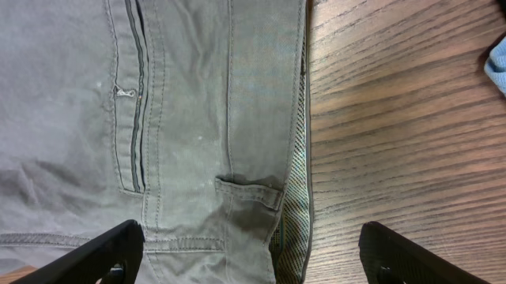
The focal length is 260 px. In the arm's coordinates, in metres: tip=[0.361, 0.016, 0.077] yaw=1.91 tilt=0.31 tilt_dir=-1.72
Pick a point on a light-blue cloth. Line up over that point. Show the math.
Light-blue cloth: at (492, 71)
Going straight down, the gripper lands at: (284, 160)
Gap right in the picture ~ 0.098 m
Gap up in the picture ~ 0.058 m
Picture right, in the arm's axes = (cos(yaw), sin(yaw)) = (cos(1.91), sin(1.91)) = (-0.333, 0.943)
Picture up, in the arm's axes = (-sin(yaw), cos(yaw)) = (-0.943, -0.333)
Move = gap right * picture right + gap up * picture up = 0.098 * (-0.333, 0.943) + 0.058 * (-0.943, -0.333) = (-0.087, 0.073) m
Target = tip + move = (0.361, 0.016) + (-0.087, 0.073) = (0.274, 0.089) m
Length of the move = sqrt((-0.087)**2 + 0.073**2) = 0.114 m
Lined up already (within 0.02 m)? 0.114 >= 0.02, so no
